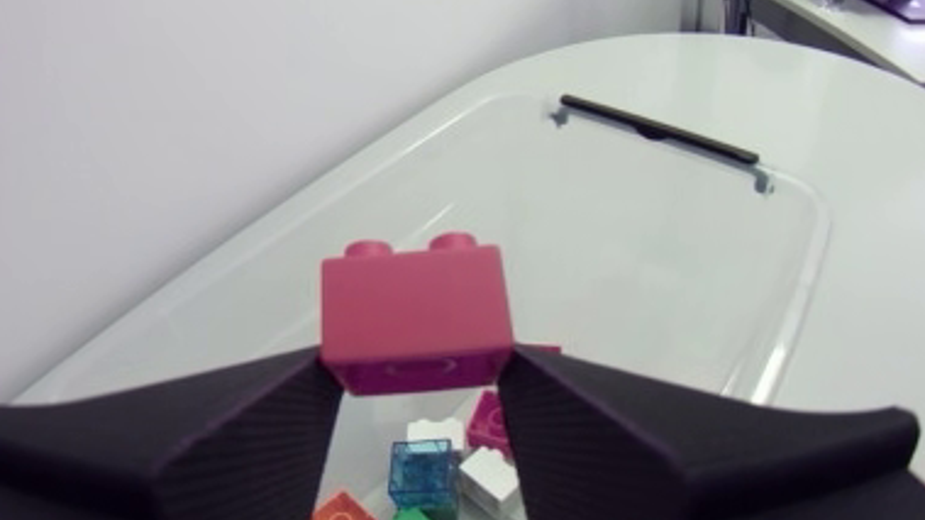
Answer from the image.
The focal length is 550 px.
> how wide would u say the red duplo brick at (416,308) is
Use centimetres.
Probably around 3.4 centimetres.
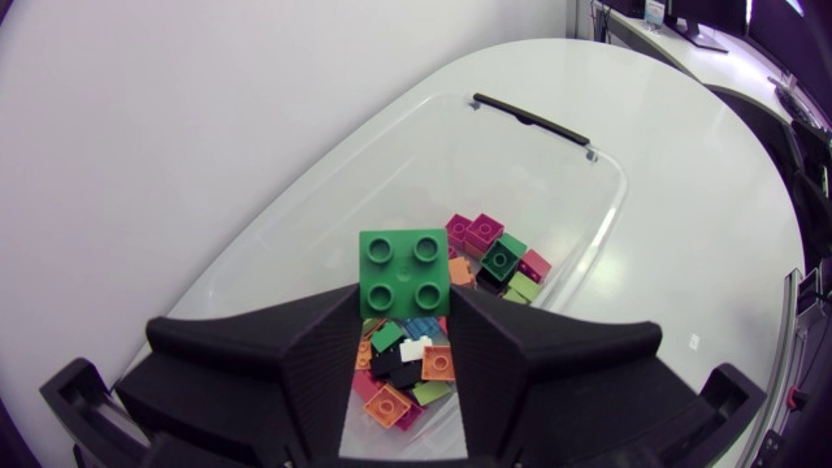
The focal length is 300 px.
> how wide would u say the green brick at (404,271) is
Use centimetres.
Probably around 3.1 centimetres.
